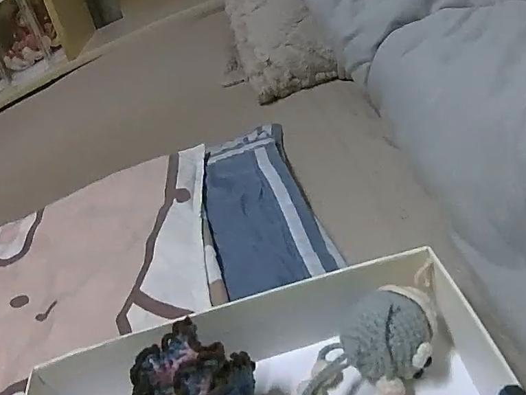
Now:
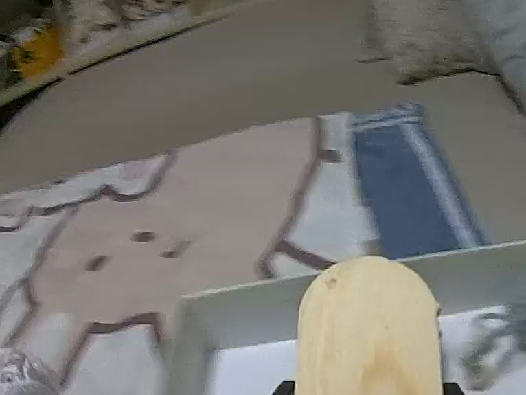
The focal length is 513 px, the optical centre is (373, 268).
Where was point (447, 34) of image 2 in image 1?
[304, 46]
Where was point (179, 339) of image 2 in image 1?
out of view
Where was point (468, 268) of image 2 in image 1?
[308, 300]
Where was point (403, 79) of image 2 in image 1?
[264, 99]
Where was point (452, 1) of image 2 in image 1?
[306, 11]
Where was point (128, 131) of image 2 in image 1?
[8, 190]
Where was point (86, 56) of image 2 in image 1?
out of view
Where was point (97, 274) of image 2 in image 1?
out of view
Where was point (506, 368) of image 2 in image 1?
out of view
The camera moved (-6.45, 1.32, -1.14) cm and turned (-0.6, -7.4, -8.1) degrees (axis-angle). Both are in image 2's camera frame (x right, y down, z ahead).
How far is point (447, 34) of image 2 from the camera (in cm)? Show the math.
Same point in image 1: (304, 46)
Lens distortion: too large to triangulate
Estimated depth ≈ 60.7 cm
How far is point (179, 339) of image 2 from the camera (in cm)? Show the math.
Same point in image 1: out of view, so can't triangulate
Estimated depth ≈ 29.2 cm
